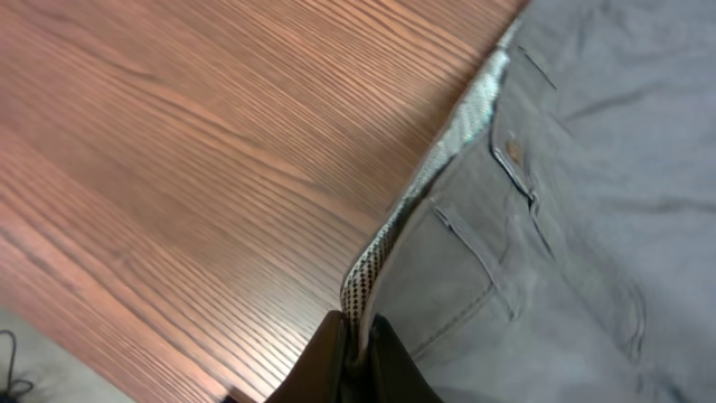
For the spot at pixel (x=542, y=252) and the spot at pixel (x=331, y=383), which is farther from the camera? the spot at pixel (x=542, y=252)
Find the depth of the spot at pixel (x=426, y=272). about 0.301 m
Range to the spot at pixel (x=118, y=215)? about 0.330 m
Is it more than 0.4 m from the camera to the spot at pixel (x=329, y=239)? True or false? false
how far apart the spot at pixel (x=542, y=252) and the spot at pixel (x=329, y=239) about 0.173 m
